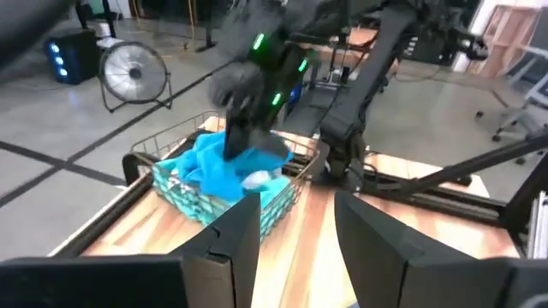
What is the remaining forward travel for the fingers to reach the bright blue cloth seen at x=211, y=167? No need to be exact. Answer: 34 cm more.
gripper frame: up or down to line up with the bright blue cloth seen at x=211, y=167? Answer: It's down in the gripper's frame.
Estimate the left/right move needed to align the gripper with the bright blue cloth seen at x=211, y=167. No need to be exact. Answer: About 12 cm to the left.
